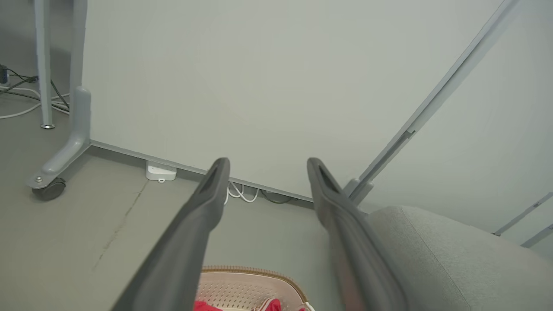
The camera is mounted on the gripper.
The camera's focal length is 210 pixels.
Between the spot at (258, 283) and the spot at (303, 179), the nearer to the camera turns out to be the spot at (258, 283).
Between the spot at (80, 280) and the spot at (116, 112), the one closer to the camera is the spot at (80, 280).
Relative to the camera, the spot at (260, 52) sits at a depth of 55.4 cm.
